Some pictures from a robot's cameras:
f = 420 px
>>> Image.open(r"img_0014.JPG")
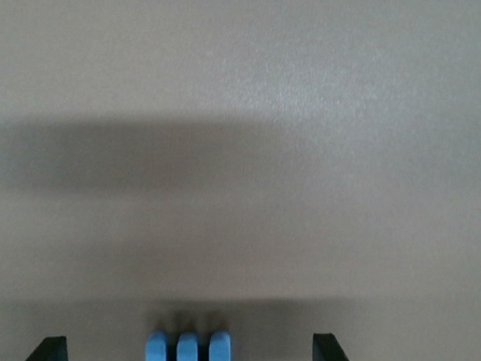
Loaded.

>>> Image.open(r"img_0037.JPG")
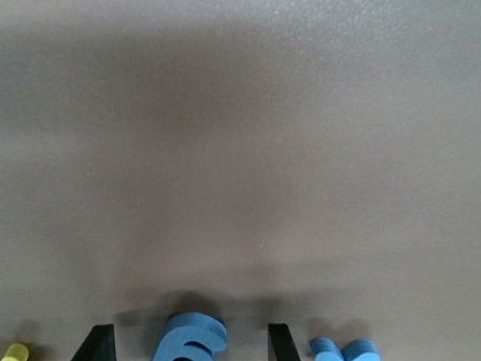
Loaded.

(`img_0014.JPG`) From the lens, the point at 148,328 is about 17.9 cm away.
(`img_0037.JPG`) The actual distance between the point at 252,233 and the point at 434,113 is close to 6.9 cm.
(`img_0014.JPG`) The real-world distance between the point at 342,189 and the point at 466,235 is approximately 5.6 cm.
